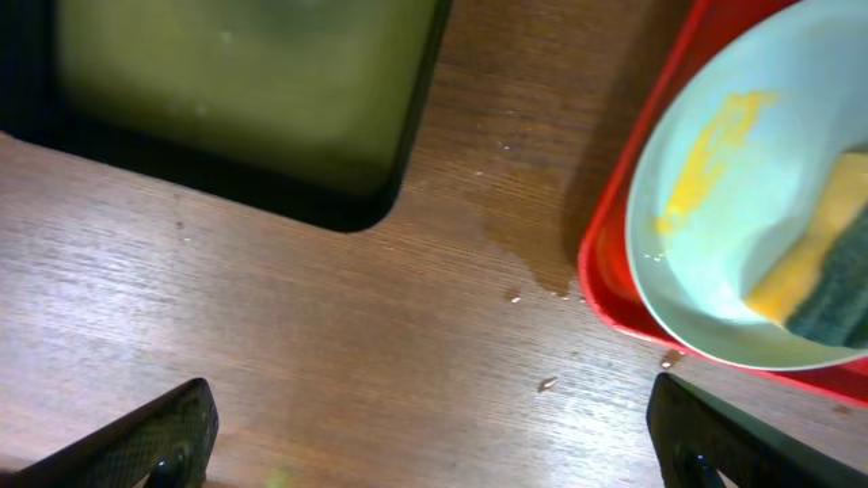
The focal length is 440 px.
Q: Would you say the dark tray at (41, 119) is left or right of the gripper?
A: Left.
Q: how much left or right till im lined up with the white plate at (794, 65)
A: Right: 16.9 centimetres.
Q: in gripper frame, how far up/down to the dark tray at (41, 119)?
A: Up: 3.5 centimetres.
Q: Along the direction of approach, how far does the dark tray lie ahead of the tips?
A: 13.9 centimetres.
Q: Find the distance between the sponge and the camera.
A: 21.8 centimetres.
